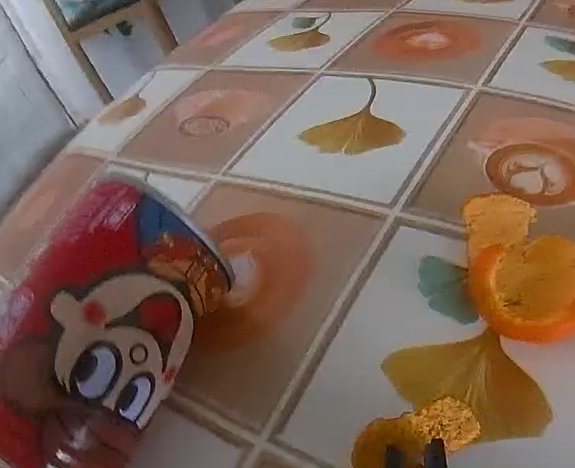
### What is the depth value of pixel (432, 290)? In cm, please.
15.6 centimetres from the camera.

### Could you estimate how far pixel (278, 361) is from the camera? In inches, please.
Looks like 6.2 inches.

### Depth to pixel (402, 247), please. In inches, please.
About 6.8 inches.

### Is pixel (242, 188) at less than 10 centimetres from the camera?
Nope.

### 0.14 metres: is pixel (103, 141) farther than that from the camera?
Yep.

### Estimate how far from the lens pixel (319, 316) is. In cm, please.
Depth: 16.5 centimetres.

